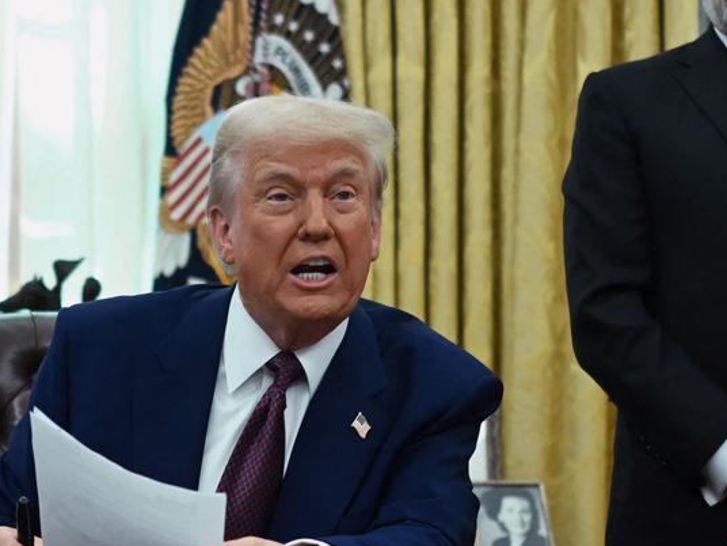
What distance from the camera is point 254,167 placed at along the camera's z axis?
7.55ft

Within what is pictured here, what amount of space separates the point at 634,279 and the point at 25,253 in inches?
93.2

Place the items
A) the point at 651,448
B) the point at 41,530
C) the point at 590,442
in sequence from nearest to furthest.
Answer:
the point at 41,530 → the point at 651,448 → the point at 590,442

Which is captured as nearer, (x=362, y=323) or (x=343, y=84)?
(x=362, y=323)

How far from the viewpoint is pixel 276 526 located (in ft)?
7.11

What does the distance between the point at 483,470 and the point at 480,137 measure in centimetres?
90

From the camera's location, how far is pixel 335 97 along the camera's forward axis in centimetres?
482

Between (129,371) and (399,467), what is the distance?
373 mm

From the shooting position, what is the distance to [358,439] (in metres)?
2.20

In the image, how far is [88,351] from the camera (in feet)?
7.64

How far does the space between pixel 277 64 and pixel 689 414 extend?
94.4 inches

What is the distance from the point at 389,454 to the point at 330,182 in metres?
0.36

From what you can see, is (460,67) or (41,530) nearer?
(41,530)

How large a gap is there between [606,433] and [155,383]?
8.96 ft

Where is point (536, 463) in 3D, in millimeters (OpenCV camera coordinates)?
(460, 508, 4758)

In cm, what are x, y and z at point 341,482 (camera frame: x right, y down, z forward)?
(-3, 26, 218)

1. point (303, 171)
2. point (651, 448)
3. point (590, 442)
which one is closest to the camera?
point (303, 171)

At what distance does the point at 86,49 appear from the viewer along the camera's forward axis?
4.83 m

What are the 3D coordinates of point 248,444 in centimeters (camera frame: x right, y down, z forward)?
(-14, 21, 220)

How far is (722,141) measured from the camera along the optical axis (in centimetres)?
288

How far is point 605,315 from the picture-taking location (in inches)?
108

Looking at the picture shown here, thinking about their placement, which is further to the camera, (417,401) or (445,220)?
(445,220)

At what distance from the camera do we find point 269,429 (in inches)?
86.6
